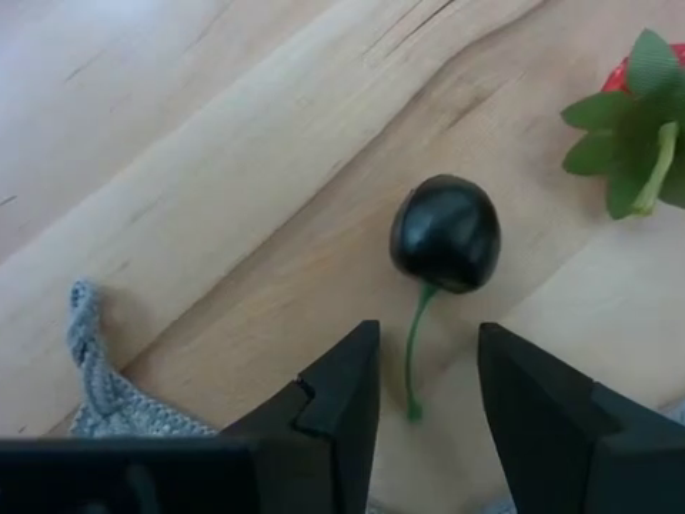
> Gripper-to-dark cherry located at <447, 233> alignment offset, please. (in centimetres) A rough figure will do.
Just 0 centimetres to the right and 3 centimetres up.
